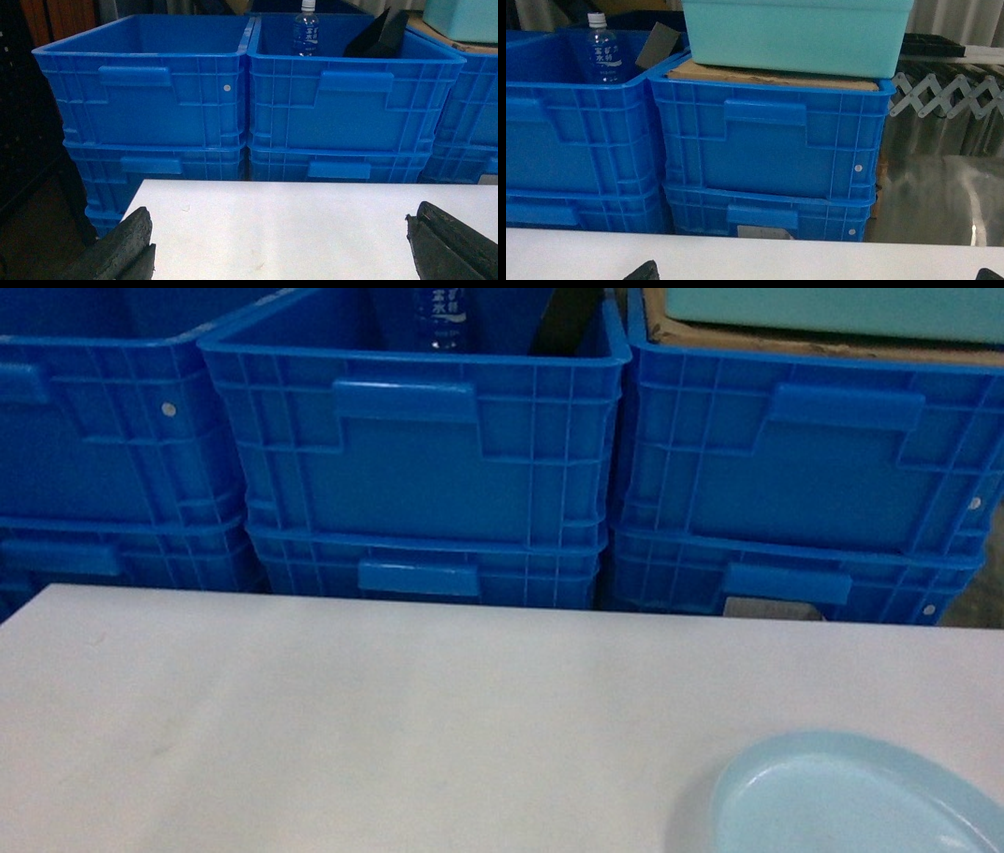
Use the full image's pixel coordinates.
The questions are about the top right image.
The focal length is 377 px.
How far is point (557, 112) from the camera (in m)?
0.460
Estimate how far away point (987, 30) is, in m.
1.835
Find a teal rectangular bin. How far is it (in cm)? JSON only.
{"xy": [793, 29], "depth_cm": 50.2}
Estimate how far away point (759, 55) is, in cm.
52.8
